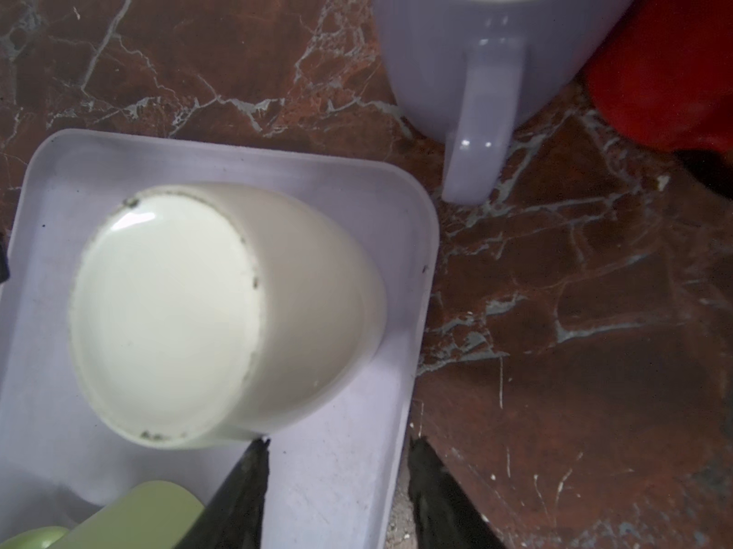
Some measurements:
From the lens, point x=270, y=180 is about 17.2cm away.
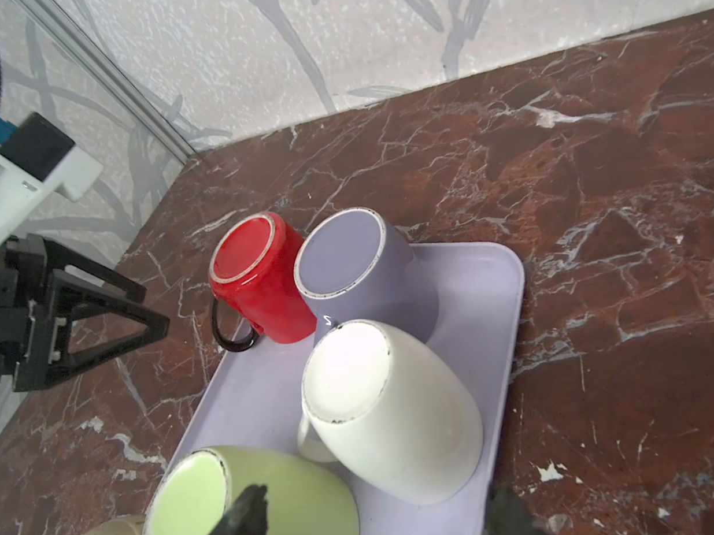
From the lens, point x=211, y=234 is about 57.5cm away.
